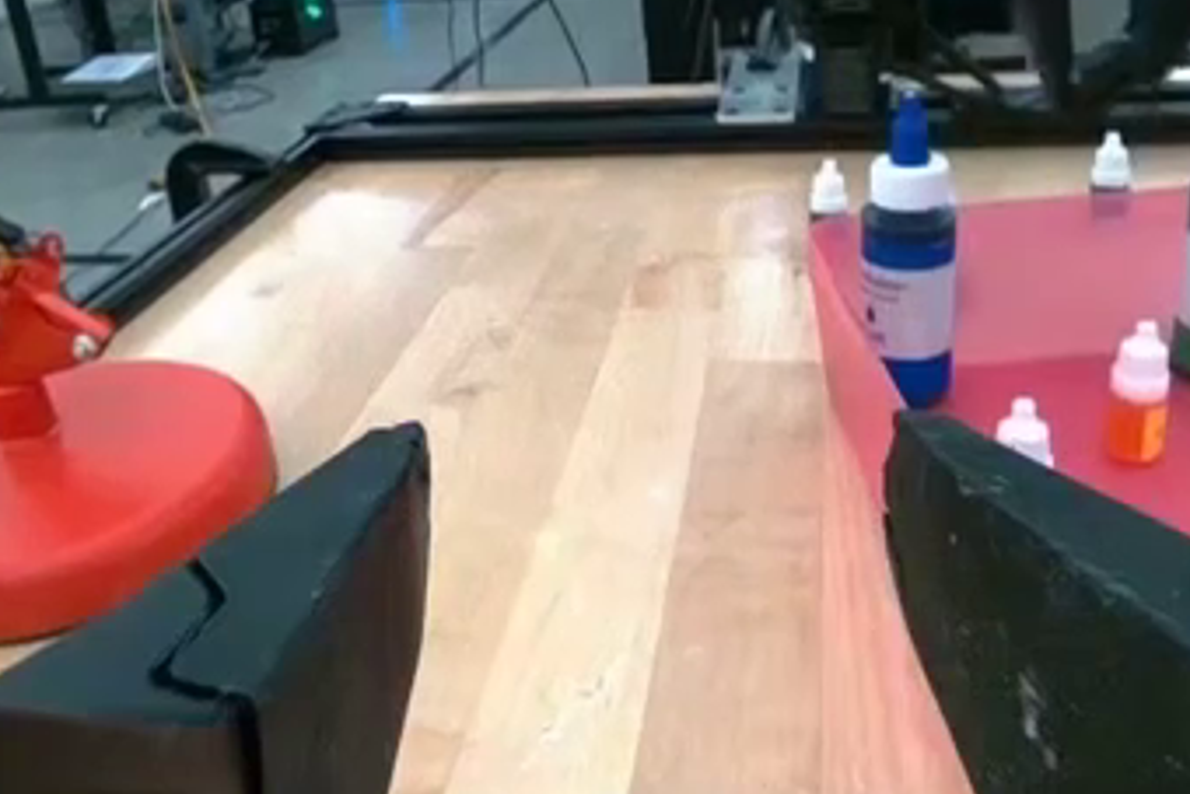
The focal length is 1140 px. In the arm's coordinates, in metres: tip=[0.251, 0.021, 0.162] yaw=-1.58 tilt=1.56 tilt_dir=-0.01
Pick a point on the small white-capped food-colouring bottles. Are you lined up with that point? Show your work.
Small white-capped food-colouring bottles: pixel (1135, 386)
Where the gripper would land, going straight down: below the image
Error right in the image ≈ 0.176 m
Error up in the image ≈ 0.243 m
Image right, in the arm's axes = (cos(yaw), sin(yaw)) = (cos(-1.58), sin(-1.58)) = (-0.009, -1.000)
Image up, in the arm's axes = (-sin(yaw), cos(yaw)) = (1.000, -0.009)
Move = error right × image right + error up × image up = 0.176 × (-0.009, -1.000) + 0.243 × (1.000, -0.009) = (0.241, -0.178) m
Goal = tip + move = (0.251, 0.021) + (0.241, -0.178) = (0.492, -0.157) m
Length of the move = √(0.241² + (-0.178)²) = 0.300 m
Lined up (within 0.02 m)? 0.300 ≥ 0.02, so no
